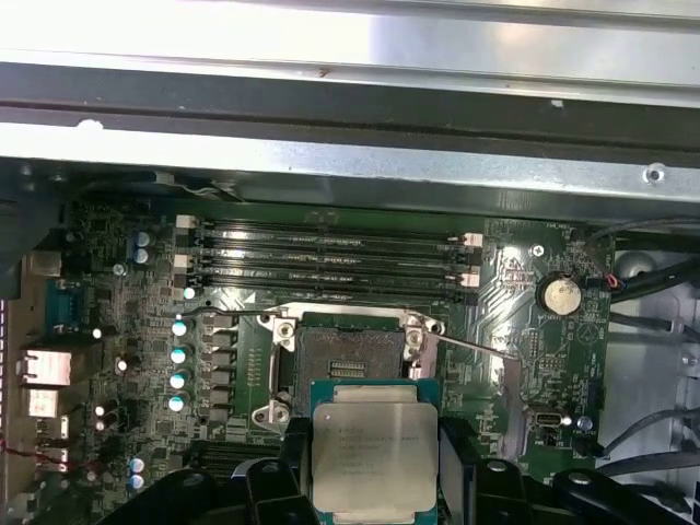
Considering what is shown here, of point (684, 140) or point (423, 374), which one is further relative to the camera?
point (423, 374)

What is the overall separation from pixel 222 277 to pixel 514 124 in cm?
18.6

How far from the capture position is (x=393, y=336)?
23.6 centimetres

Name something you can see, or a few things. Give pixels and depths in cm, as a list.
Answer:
- open socket (348,351): 23.8 cm

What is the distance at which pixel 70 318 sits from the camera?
0.771 feet

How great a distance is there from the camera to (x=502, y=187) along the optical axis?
3.50 inches

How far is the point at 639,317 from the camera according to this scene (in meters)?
0.255

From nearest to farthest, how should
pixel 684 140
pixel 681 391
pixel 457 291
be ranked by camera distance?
pixel 684 140, pixel 457 291, pixel 681 391

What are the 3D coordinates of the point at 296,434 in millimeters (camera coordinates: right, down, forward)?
(-17, 54, 142)

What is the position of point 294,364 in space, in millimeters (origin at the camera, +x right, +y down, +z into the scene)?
(-29, 53, 239)

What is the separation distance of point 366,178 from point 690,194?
0.219ft

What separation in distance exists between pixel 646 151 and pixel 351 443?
0.119m

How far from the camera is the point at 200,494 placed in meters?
0.103

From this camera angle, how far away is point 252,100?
0.285ft

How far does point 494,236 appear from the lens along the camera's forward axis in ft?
0.780

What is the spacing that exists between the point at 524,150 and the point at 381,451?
0.108 m

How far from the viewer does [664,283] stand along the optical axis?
0.245m
